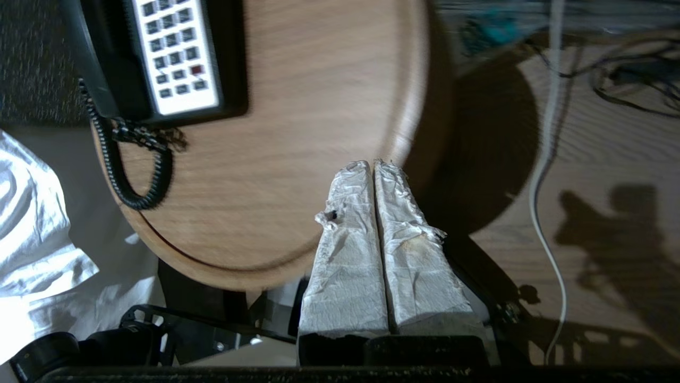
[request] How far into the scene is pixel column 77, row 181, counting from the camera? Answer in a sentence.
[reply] The z-distance from the camera to pixel column 77, row 181 is 629 mm.
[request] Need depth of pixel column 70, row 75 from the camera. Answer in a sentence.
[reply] The depth of pixel column 70, row 75 is 622 mm.
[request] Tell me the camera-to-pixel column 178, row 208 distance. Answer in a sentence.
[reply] The distance from the camera to pixel column 178, row 208 is 372 mm.
